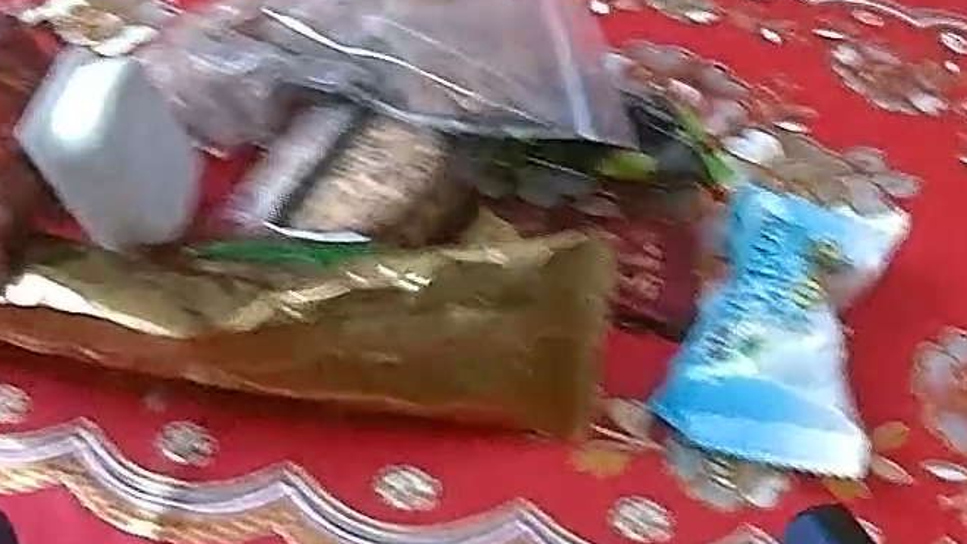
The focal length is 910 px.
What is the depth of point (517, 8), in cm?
24.5
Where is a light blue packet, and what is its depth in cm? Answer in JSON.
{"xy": [777, 335], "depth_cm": 18.8}
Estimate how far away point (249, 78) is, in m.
0.225
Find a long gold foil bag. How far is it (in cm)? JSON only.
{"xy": [264, 305], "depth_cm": 18.1}
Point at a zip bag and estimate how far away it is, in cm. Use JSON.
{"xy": [425, 41], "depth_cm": 22.6}
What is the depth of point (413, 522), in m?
0.181
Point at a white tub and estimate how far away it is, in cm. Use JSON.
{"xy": [110, 151], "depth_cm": 19.8}
